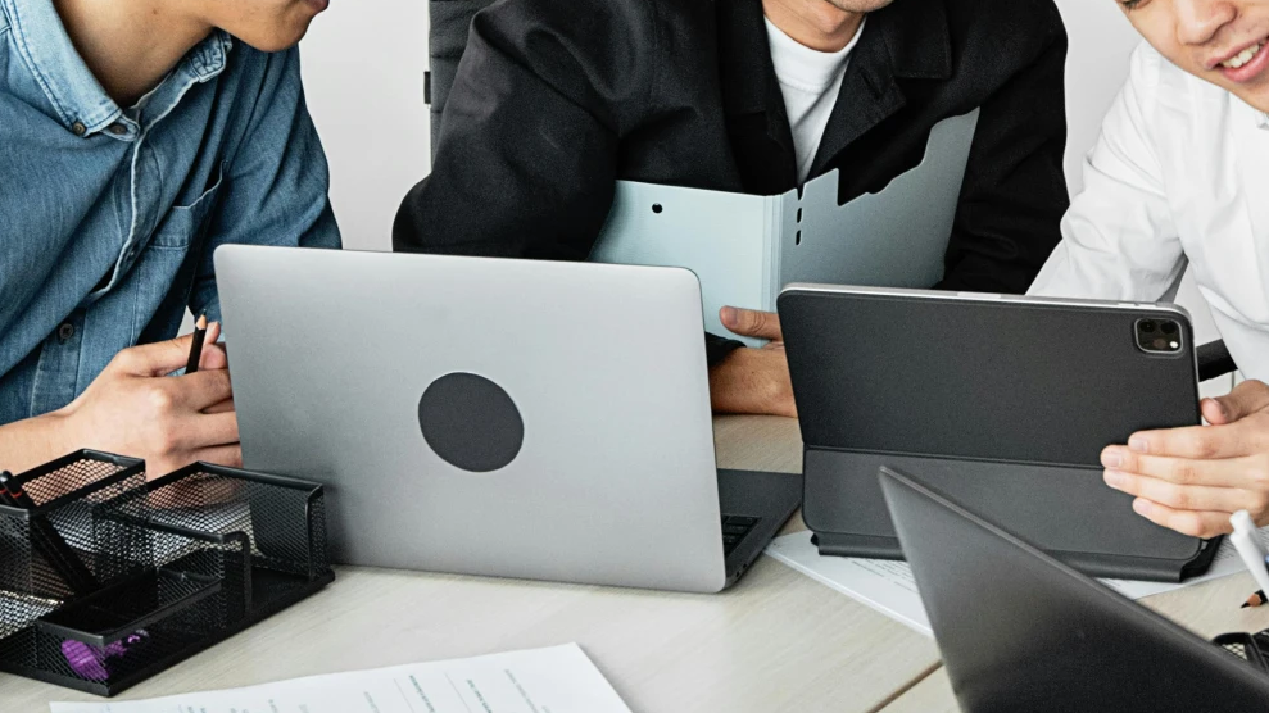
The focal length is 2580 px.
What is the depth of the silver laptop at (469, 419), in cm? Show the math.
Endpoints: (241, 452), (799, 485)
Real span ≈ 35.9 cm
Span in the image = √((799 - 241)² + (485 - 452)²) = 559 px
Distance = focal length · real span / span in the image = 2580 · 35.9 / 559 = 165.7 cm
